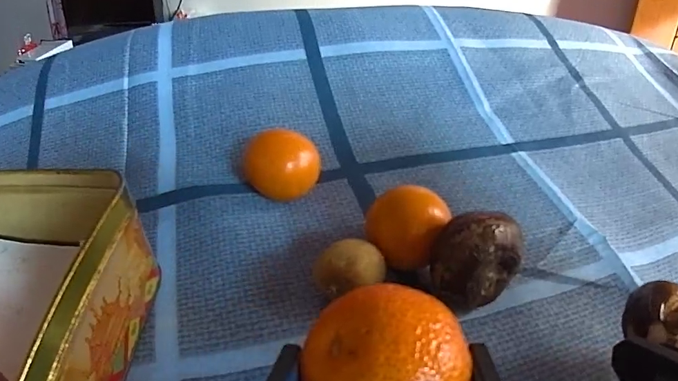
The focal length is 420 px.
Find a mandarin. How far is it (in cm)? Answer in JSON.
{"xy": [279, 157], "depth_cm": 19.5}
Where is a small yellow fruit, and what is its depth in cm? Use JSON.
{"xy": [352, 264], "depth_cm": 15.5}
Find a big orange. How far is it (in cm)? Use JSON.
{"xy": [386, 363], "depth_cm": 9.3}
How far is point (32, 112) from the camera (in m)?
0.212
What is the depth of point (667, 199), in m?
0.237
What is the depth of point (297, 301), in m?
0.167
